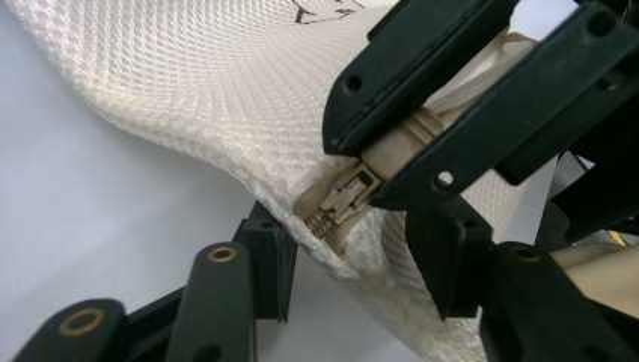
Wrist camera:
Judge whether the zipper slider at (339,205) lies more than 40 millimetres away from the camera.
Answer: yes
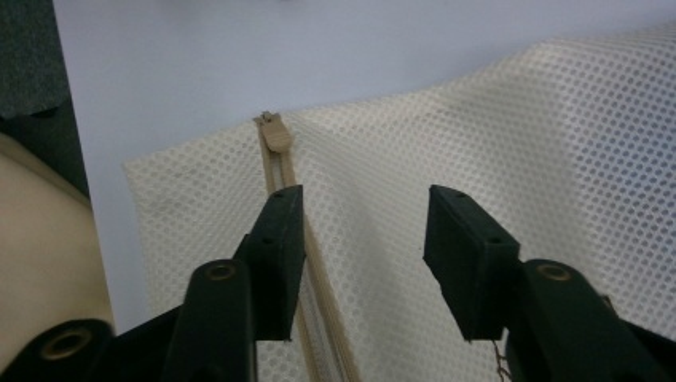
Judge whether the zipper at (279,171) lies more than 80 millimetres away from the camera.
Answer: yes
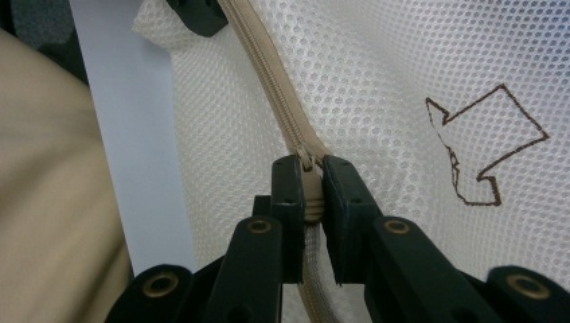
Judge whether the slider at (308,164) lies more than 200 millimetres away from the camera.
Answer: no
